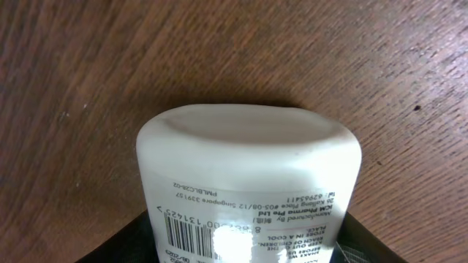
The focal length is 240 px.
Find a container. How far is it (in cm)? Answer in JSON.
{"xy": [249, 166], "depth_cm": 5.4}
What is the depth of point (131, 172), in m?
0.10
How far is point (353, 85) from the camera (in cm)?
7.5
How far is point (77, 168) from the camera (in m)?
0.10
